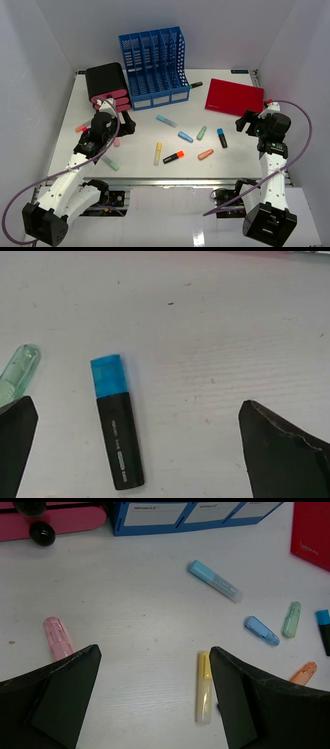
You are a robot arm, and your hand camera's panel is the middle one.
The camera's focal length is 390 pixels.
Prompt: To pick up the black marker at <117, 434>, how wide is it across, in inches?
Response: I'd estimate 1.0 inches.

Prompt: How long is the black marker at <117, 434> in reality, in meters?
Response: 0.104 meters end to end.

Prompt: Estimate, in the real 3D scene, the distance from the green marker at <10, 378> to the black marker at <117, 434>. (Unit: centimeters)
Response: 11.2 centimeters or so.

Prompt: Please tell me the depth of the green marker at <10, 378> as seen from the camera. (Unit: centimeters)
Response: The green marker at <10, 378> sits about 33.5 centimeters away.

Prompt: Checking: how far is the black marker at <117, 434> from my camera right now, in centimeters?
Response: Its depth is about 29.8 centimeters.

